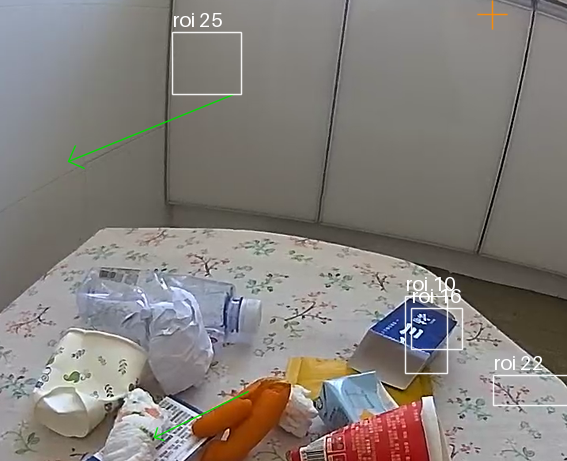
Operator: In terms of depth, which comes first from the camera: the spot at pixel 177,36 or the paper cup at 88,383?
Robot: The paper cup at 88,383, by the look of it.
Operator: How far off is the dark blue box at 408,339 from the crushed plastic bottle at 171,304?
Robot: Just about 198mm.
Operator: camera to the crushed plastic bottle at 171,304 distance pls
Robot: That's 379mm.
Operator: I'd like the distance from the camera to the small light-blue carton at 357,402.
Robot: Roughly 339mm from the viewpoint.
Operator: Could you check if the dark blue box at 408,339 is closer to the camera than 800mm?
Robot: yes
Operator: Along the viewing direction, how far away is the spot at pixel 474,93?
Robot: Around 1022mm.
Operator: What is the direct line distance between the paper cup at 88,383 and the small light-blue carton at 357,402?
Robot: Close to 211mm.
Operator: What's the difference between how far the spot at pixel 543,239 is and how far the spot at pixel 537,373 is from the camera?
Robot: 651mm, approximately.
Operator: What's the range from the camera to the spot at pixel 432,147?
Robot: That's 1092mm.
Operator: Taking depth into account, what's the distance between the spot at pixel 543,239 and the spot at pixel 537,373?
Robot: 765mm
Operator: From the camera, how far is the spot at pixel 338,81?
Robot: The spot at pixel 338,81 sits about 1078mm away.
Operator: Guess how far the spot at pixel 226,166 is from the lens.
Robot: The depth is 1213mm.
